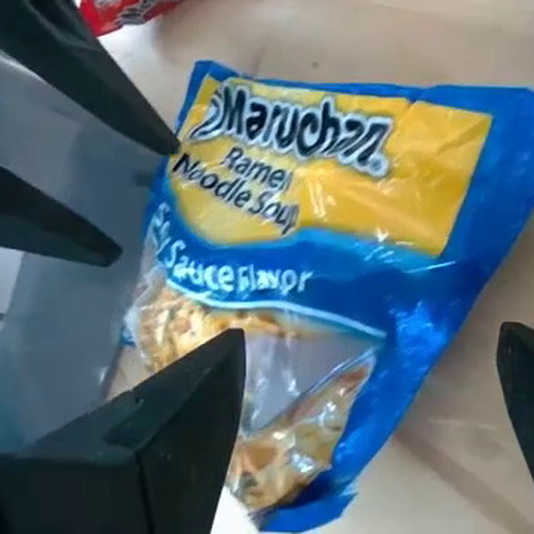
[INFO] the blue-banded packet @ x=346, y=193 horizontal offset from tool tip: Left 0.2 inches
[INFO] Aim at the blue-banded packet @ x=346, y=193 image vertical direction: Up
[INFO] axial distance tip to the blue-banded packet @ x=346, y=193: 0.5 inches
